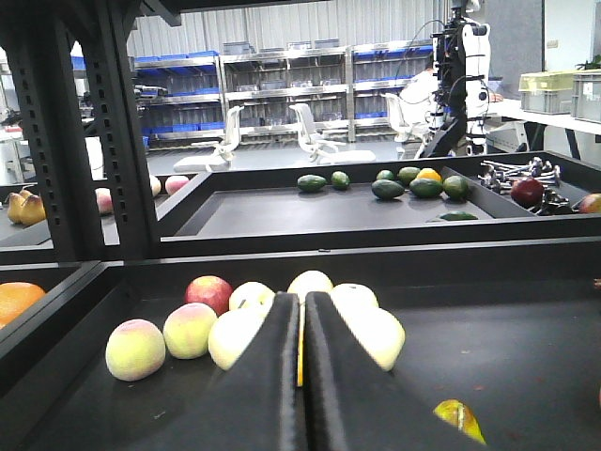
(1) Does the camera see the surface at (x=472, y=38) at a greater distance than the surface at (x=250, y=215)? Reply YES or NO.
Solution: YES
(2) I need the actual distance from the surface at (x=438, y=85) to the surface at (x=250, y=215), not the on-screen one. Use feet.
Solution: about 5.5 ft
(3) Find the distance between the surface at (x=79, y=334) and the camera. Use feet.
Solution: about 2.3 ft
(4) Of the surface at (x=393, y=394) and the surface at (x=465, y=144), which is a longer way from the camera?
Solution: the surface at (x=465, y=144)
